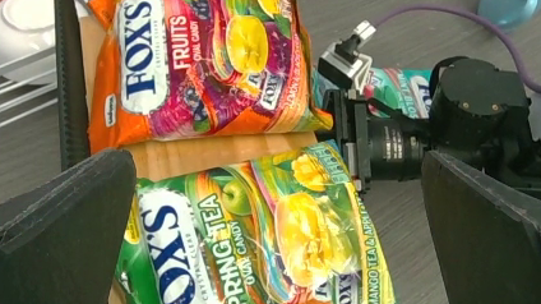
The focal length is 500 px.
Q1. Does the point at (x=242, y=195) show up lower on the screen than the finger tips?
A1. yes

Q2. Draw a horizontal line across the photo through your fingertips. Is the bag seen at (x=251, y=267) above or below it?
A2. below

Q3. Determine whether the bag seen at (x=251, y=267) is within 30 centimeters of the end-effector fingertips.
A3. yes

